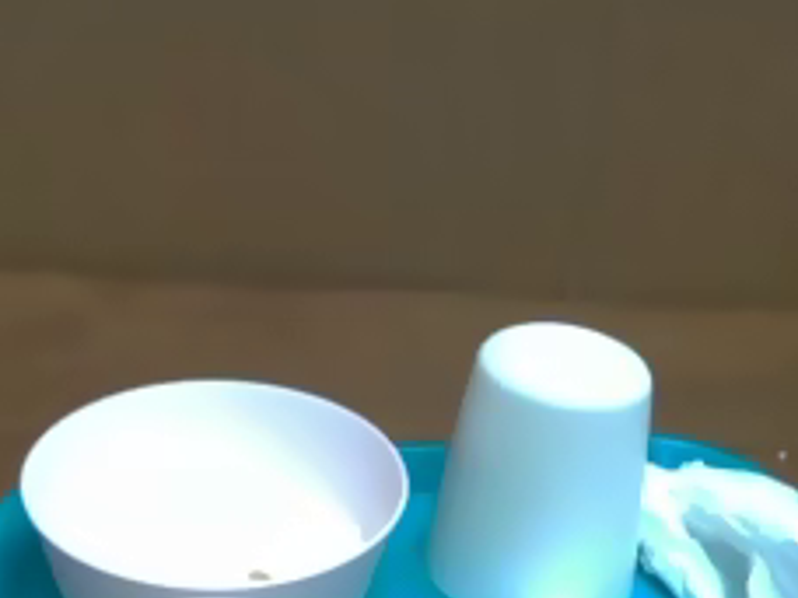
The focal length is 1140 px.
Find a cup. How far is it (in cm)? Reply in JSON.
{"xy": [533, 547], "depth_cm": 36.3}
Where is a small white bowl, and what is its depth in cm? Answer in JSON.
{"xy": [215, 491], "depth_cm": 40.2}
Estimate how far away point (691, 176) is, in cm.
61.4
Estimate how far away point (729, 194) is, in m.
0.622
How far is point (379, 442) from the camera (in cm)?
37.8
